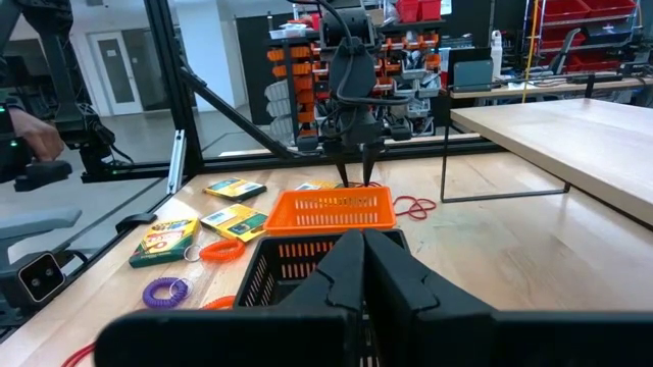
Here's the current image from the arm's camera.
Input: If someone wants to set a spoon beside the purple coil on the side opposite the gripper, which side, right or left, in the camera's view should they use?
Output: Left.
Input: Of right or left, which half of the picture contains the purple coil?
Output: Left.
